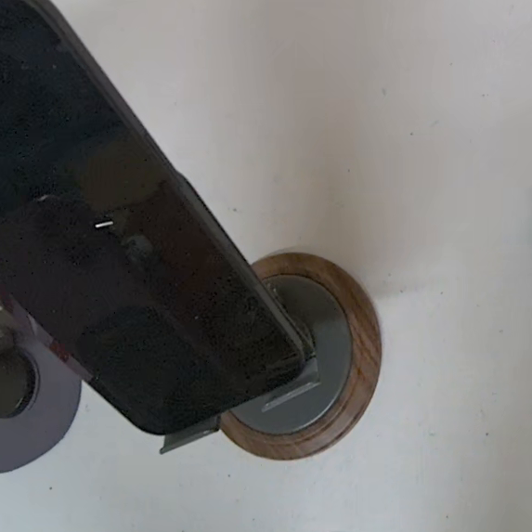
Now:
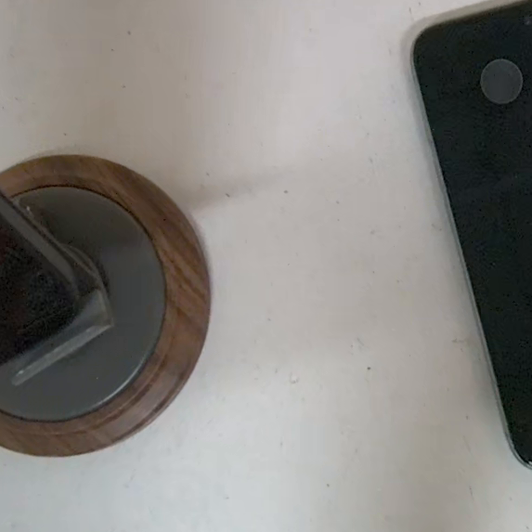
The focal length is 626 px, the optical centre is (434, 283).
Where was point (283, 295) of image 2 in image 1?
[430, 370]
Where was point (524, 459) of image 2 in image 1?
out of view
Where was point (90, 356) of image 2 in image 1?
[298, 393]
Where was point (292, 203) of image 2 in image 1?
[445, 303]
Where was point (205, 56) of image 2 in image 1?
[396, 190]
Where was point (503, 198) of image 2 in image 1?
out of view
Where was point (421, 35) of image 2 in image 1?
out of view
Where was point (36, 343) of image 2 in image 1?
[275, 386]
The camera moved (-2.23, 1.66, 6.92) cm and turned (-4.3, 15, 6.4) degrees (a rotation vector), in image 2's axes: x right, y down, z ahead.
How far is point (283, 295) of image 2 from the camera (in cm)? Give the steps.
In image 1: (430, 370)
Lens distortion: small, but non-square pixels can throw off triangulation
Estimated depth ~ 21.3 cm
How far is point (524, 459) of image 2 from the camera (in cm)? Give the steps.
In image 1: out of view, so can't triangulate
Estimated depth ~ 20.3 cm
